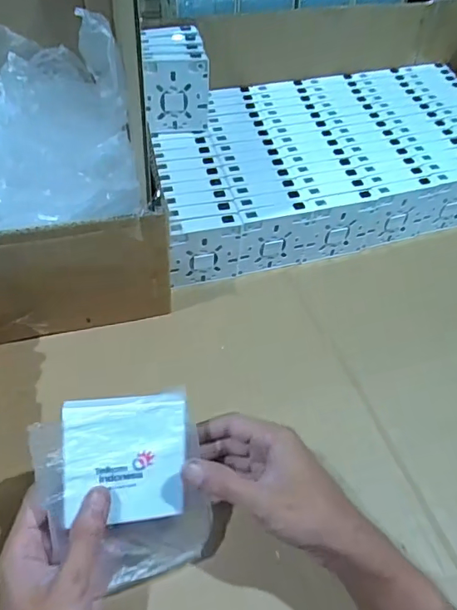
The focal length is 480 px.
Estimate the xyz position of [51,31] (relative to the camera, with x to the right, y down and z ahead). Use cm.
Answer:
(-20.3, -31.5, 55.0)

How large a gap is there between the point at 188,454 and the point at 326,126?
49.2cm

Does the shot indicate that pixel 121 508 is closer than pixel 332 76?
Yes

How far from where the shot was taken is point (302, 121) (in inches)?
25.94

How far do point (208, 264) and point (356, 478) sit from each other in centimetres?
27.6

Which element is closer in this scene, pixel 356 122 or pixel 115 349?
pixel 115 349

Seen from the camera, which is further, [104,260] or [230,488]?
[104,260]

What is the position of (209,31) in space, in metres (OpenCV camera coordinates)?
(-0.025, -0.364, 0.634)

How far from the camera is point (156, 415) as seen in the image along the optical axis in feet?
1.110

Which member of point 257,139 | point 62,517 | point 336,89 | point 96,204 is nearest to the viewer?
point 62,517

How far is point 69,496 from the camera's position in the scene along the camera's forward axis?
33.0cm

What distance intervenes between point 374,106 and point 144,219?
0.445m

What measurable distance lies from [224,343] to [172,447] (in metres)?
0.195

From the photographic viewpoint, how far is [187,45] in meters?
0.586

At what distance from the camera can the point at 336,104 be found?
68.8 cm

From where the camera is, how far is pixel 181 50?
0.575 metres

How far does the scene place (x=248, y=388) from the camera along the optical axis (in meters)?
0.502

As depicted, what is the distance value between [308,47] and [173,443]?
0.620m

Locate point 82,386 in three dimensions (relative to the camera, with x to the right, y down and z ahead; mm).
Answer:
(-141, 79, 460)

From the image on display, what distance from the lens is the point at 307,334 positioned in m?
0.542

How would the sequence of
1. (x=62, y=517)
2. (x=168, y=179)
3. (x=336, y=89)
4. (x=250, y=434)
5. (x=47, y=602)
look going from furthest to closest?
(x=336, y=89), (x=168, y=179), (x=250, y=434), (x=62, y=517), (x=47, y=602)

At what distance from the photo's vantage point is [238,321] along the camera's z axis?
1.787ft

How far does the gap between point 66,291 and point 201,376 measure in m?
0.163
